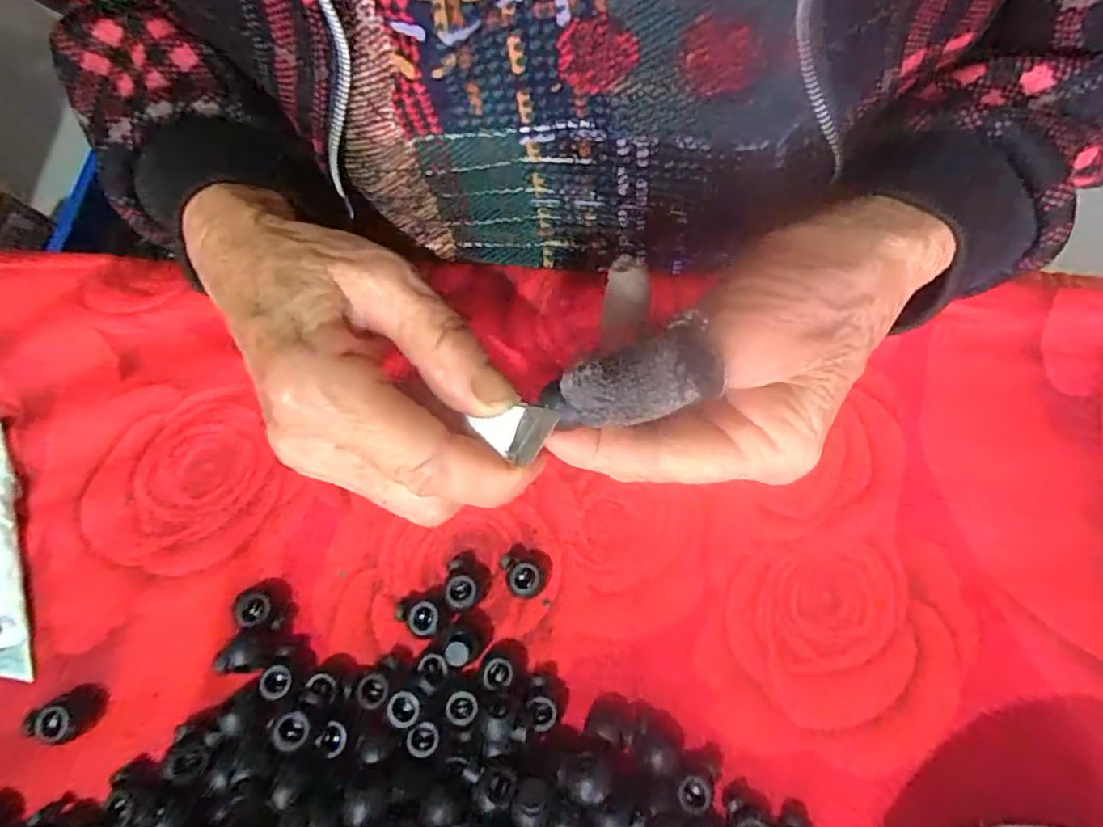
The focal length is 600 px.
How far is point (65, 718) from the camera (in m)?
0.206
